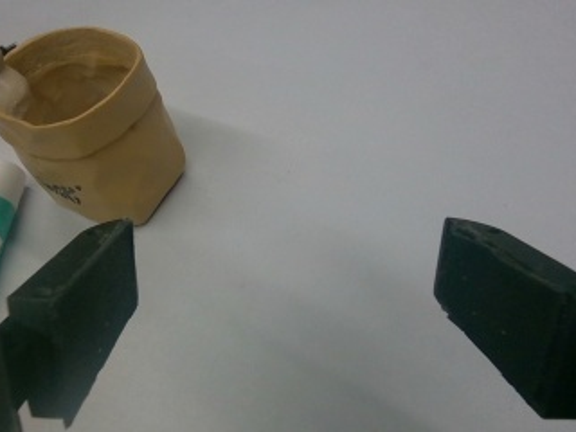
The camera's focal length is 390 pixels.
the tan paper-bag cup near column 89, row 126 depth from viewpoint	14.9 centimeters
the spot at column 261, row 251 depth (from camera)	19.2 centimeters
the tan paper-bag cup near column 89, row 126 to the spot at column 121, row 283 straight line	9.1 centimeters
